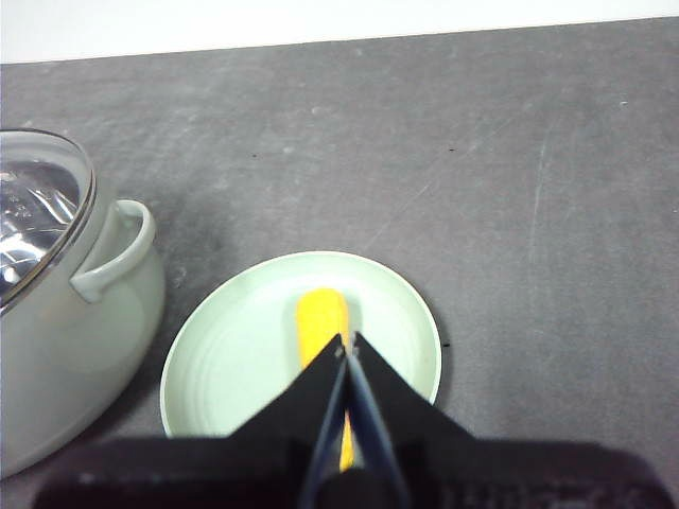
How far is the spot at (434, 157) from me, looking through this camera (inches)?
20.5 inches
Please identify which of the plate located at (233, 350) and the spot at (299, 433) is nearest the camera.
the spot at (299, 433)
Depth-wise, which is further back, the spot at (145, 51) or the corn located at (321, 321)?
the spot at (145, 51)
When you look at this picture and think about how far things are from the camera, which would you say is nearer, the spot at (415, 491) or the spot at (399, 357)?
the spot at (415, 491)
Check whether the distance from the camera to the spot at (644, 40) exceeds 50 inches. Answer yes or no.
no
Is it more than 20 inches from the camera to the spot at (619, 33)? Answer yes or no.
yes
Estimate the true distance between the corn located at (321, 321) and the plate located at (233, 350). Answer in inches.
3.4 inches
